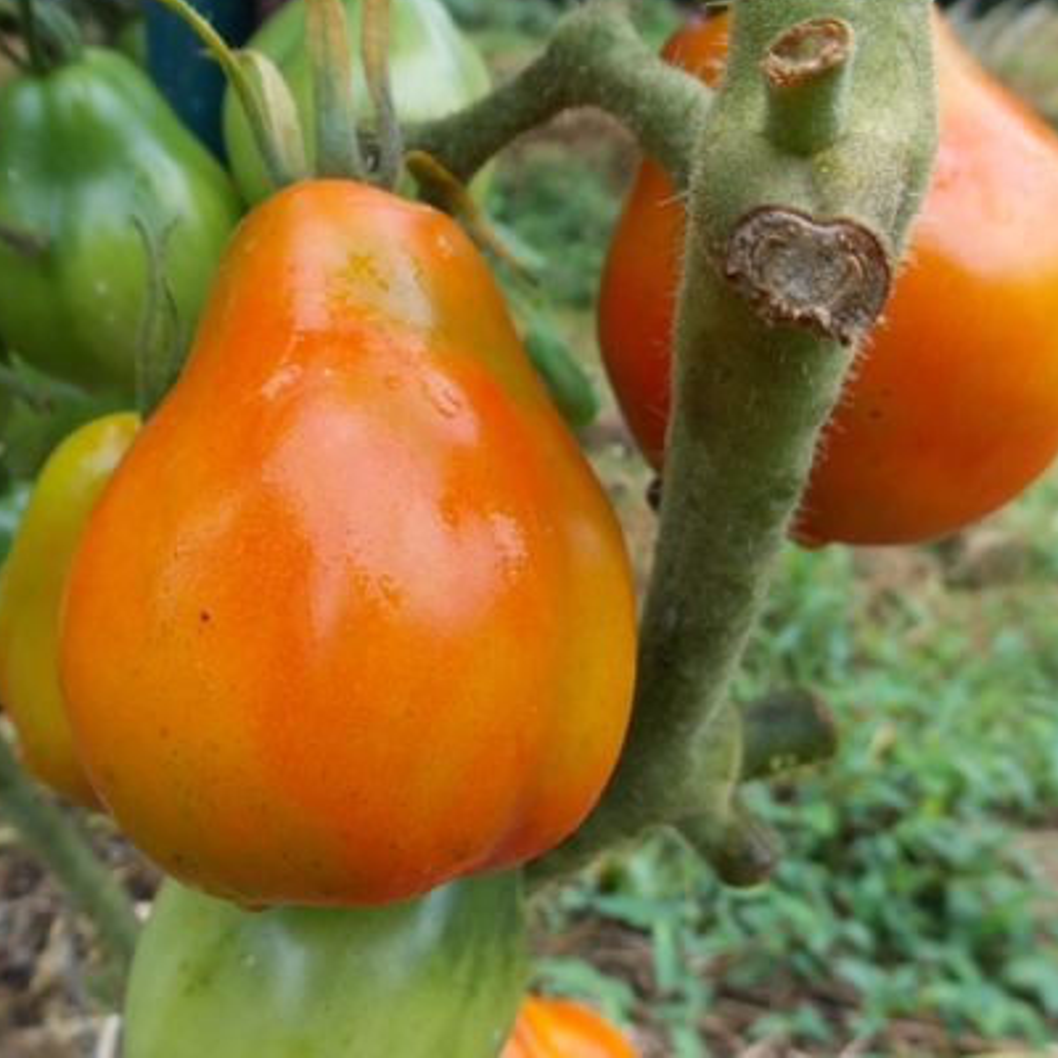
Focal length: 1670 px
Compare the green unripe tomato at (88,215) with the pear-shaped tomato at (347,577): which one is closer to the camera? For the green unripe tomato at (88,215) versus the pear-shaped tomato at (347,577), closer to the camera is the pear-shaped tomato.
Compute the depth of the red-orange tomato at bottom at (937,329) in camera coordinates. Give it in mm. The distance between the lens and the red-orange tomato at bottom at (937,329) is 257 millimeters.
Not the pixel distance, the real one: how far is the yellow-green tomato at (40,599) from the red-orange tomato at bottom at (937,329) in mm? The vector from the yellow-green tomato at (40,599) to the red-orange tomato at bottom at (937,329) has a length of 159 millimeters.
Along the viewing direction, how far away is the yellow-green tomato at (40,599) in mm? From the viewpoint of this photo, the yellow-green tomato at (40,599) is 298 millimeters away.
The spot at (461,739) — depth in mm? The distance from the camera to the spot at (461,739) is 226 millimeters.
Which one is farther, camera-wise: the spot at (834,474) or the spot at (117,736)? When the spot at (834,474) and the spot at (117,736) are compared by camera distance, the farther is the spot at (834,474).
